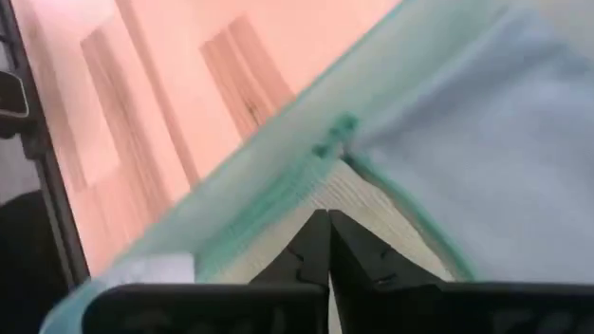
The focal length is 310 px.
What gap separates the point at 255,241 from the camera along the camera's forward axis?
17.3cm

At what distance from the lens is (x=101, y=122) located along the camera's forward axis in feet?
0.724

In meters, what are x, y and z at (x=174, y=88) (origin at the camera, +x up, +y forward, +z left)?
(0.051, 0.202, 0.081)

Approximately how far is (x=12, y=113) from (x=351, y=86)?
23.8cm

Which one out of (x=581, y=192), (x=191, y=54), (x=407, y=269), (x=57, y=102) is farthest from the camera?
(x=57, y=102)

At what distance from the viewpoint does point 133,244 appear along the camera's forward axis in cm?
19.8

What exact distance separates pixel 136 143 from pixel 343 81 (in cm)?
14.3

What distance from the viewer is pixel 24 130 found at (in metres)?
0.231

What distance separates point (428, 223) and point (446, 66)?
0.076 m

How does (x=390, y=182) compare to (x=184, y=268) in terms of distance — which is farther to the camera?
(x=184, y=268)

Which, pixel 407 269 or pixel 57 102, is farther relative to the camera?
pixel 57 102

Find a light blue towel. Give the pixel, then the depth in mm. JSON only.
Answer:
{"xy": [505, 157], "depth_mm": 136}

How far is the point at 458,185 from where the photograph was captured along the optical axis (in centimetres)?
14.2

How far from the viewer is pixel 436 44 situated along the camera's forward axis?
15.2 centimetres

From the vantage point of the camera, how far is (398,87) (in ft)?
0.511

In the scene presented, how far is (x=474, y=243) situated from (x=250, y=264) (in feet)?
0.372

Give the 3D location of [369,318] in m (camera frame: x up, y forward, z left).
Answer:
(-0.033, 0.067, -0.016)

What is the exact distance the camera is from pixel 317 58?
17.2 centimetres
